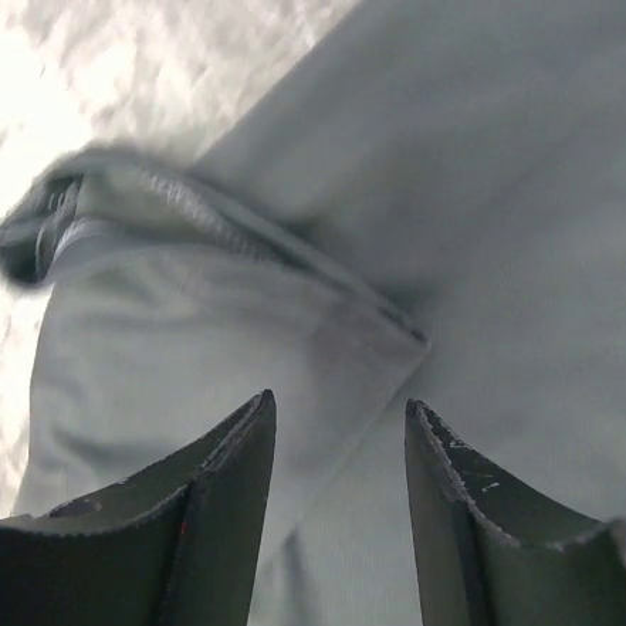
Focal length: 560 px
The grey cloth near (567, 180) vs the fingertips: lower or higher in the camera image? higher
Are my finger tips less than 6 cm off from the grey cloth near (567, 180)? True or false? false
